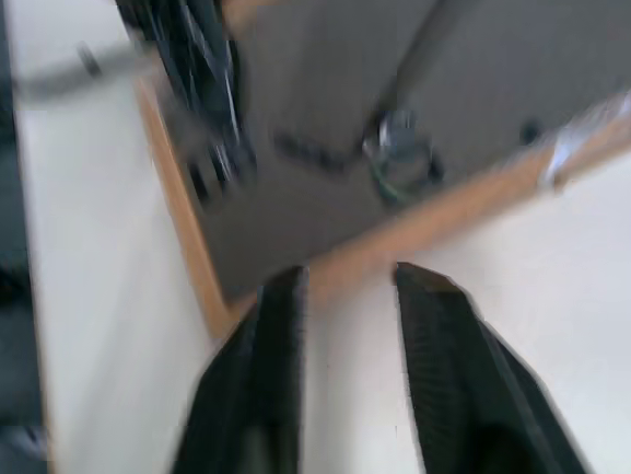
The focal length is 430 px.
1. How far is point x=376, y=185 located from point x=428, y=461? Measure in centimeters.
9 centimeters
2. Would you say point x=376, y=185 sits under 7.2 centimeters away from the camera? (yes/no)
No
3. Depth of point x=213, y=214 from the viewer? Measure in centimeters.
16 centimeters
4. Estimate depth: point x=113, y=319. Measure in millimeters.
221 millimeters
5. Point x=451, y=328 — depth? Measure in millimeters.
70 millimeters
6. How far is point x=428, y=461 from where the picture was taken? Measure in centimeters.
7 centimeters
